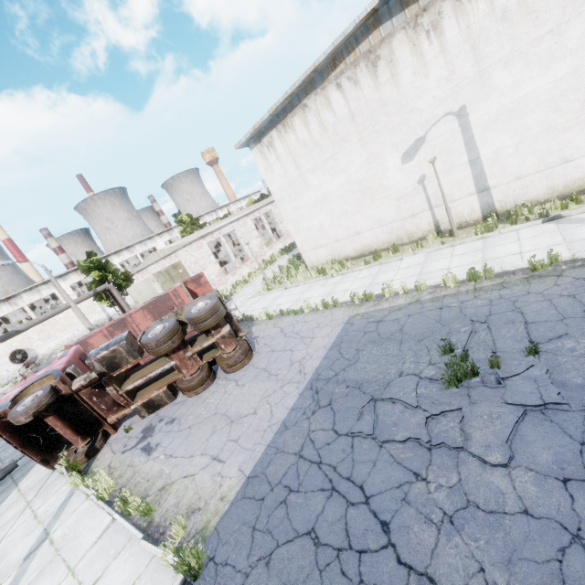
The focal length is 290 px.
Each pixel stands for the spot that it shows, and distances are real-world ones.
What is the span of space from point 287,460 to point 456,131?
12576 mm

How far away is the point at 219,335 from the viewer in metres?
10.4

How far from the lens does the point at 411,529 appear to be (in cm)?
391

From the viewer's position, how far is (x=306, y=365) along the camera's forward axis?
8.77 metres

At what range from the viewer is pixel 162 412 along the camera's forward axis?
10.4 m

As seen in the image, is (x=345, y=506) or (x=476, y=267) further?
(x=476, y=267)

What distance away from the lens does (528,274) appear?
767 centimetres

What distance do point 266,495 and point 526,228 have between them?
448 inches

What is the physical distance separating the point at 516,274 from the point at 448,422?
5.24 meters

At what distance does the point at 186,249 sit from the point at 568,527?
83.6 ft

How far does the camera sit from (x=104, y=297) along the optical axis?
32.1 metres

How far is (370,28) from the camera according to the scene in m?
10.9

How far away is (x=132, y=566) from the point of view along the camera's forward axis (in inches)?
213

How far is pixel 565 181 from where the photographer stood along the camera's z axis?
33.9ft

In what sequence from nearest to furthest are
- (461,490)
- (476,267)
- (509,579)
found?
(509,579), (461,490), (476,267)

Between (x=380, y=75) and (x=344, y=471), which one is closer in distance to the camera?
(x=344, y=471)

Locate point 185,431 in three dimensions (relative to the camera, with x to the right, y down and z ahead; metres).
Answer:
(-3.16, 4.10, 8.61)

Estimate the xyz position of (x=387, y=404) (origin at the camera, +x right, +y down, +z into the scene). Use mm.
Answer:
(1943, 2300, 6008)

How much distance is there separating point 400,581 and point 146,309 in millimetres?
14460

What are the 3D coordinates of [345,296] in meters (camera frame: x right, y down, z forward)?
(2.17, 0.17, 12.09)

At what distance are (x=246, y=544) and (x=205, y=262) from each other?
71.7ft

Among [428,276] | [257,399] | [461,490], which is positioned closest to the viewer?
[461,490]

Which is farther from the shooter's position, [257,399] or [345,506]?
[257,399]
